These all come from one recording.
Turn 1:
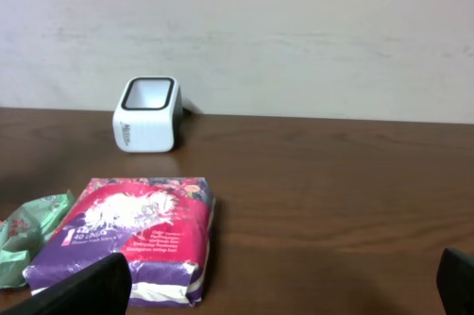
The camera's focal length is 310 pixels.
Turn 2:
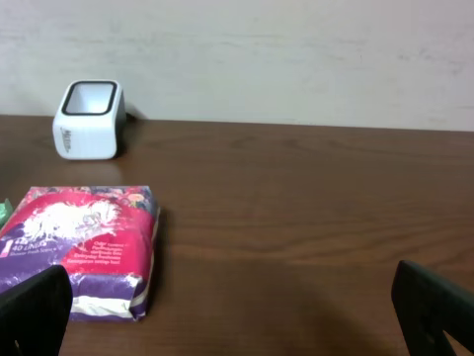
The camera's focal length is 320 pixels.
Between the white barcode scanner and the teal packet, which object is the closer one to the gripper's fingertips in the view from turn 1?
The teal packet.
